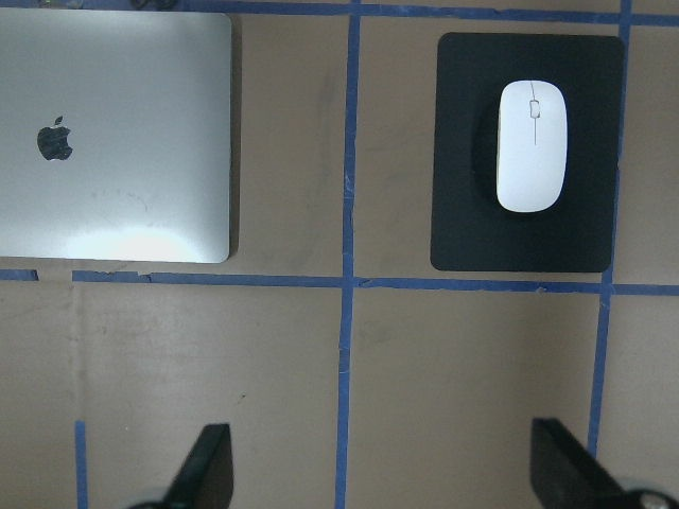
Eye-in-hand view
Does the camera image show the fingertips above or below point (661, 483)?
above
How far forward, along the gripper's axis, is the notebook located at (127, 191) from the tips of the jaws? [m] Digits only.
0.282
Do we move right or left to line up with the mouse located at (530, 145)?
right
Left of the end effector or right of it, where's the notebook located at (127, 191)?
left
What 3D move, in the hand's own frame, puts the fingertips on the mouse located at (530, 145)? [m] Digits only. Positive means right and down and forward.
0.145, -0.120, 0.265
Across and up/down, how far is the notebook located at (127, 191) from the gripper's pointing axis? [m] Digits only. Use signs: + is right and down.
-0.200, -0.082
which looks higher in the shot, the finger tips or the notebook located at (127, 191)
the notebook located at (127, 191)
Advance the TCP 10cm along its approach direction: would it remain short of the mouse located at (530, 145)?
yes
